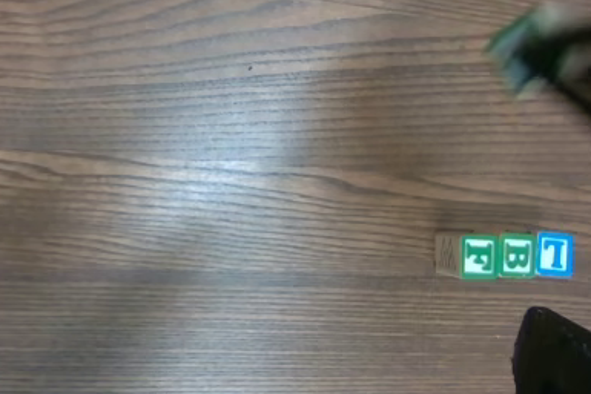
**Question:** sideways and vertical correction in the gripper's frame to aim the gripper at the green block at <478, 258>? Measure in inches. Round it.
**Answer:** 6 inches to the right, 5 inches down

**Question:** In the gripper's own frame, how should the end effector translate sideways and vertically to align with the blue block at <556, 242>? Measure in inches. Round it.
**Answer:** 8 inches to the right, 5 inches down

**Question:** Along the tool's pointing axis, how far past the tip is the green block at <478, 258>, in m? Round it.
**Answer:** around 0.20 metres

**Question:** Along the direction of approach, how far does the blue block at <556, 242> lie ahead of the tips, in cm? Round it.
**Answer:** around 21 centimetres

